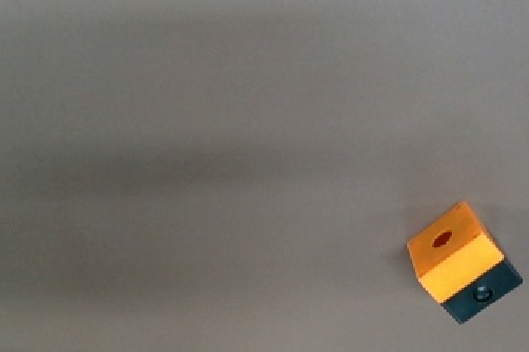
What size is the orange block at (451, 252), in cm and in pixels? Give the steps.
Real size ≈ 7.3 cm
Opposite edges: (417, 277), (485, 228)
Size in pixels = √((485 - 417)² + (277 - 228)²) = 84 px
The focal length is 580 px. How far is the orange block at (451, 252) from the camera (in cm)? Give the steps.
Distance = focal length × real size / size in pixels = 580 × 7.3 / 84 = 50.4 cm
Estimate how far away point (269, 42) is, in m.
0.497
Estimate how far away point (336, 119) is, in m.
0.525
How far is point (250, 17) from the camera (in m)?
0.489
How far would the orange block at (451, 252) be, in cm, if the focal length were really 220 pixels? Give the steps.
Distance = focal length × real size / size in pixels = 220 × 7.3 / 84 = 19.1 cm
